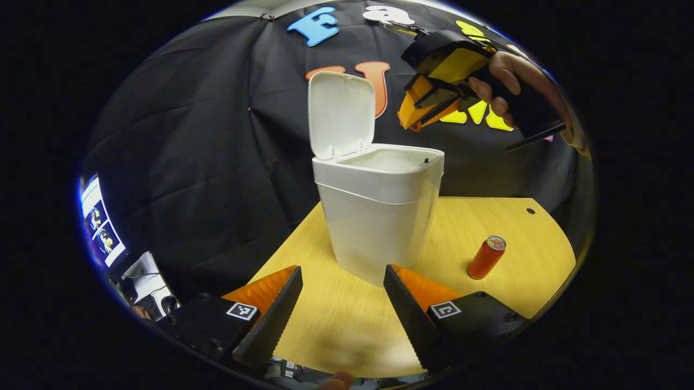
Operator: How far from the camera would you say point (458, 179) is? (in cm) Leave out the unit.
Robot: 59.0
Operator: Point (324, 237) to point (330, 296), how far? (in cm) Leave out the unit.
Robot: 22.4
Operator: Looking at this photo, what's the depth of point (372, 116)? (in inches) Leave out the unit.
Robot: 14.6
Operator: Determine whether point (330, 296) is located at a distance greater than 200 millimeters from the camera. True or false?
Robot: True
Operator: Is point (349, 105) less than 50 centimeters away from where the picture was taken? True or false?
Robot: True
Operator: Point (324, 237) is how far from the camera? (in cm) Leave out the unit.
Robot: 51.4
